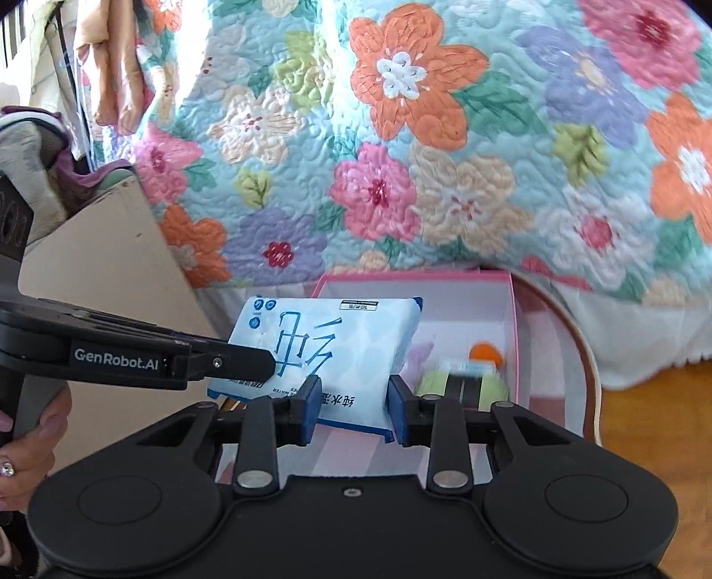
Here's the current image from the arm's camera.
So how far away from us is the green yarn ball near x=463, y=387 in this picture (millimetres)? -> 373 mm
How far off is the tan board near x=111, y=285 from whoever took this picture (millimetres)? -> 339 mm
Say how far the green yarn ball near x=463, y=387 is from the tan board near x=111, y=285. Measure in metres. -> 0.454 m
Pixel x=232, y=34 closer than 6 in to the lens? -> No
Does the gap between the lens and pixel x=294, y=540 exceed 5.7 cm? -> No
